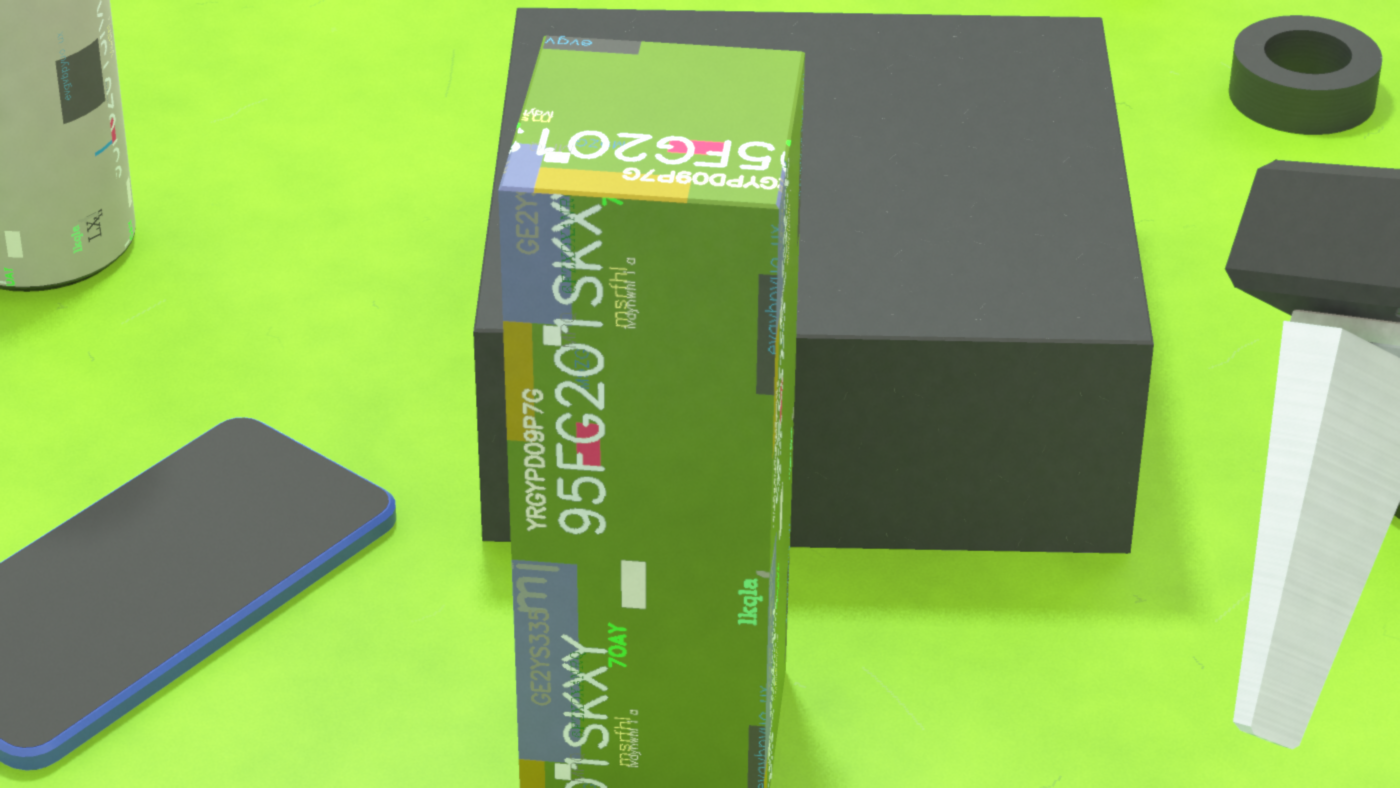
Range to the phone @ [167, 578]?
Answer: From the viewpoint of this photo, the phone @ [167, 578] is 949 millimeters away.
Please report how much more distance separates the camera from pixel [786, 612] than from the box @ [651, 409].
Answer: The distance from the camera to pixel [786, 612] minus the distance to the box @ [651, 409] comes out to 121 millimeters.
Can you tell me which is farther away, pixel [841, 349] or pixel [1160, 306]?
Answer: Of the pair pixel [841, 349] and pixel [1160, 306], the one farther out is pixel [1160, 306].
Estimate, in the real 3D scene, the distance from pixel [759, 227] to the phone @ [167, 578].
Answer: distance from pixel [759, 227] to the phone @ [167, 578] is roughly 275 millimeters
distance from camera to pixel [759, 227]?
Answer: The distance between the lens and pixel [759, 227] is 755 millimeters.
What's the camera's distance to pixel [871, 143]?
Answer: Pixel [871, 143] has a depth from the camera of 1012 millimeters.
